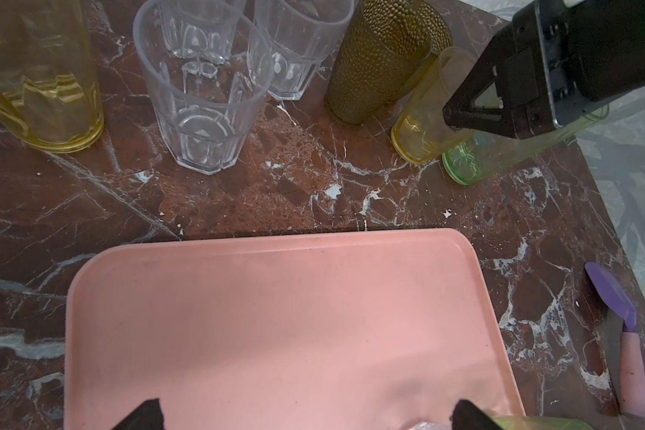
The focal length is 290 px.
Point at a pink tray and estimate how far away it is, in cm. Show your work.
Location: (304, 344)
Edge pixels: (65, 385), (509, 366)
Apparent size = √((509 − 65)² + (385 − 366)²) = 444 px
True size ≈ 38.8 cm
Distance = focal length × true size ÷ apparent size = 290 × 38.8 ÷ 444 = 25.3 cm
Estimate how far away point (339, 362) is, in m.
0.249
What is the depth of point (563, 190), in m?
0.482
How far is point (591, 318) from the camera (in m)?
0.412
